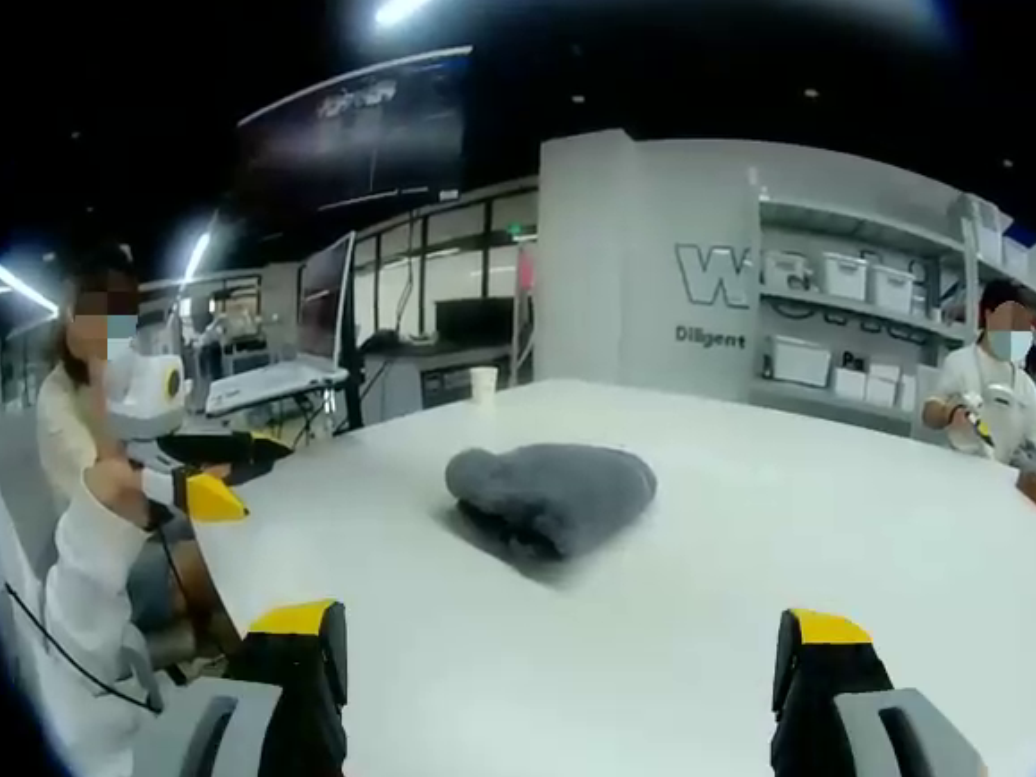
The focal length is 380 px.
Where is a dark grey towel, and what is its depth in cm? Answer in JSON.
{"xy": [551, 502], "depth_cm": 31.4}
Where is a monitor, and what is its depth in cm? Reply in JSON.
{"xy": [324, 274], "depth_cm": 59.9}
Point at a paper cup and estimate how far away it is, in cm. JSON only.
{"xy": [484, 376], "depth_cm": 91.3}
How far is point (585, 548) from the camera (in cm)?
31.7
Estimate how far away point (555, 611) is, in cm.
27.2
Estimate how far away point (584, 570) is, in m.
0.324
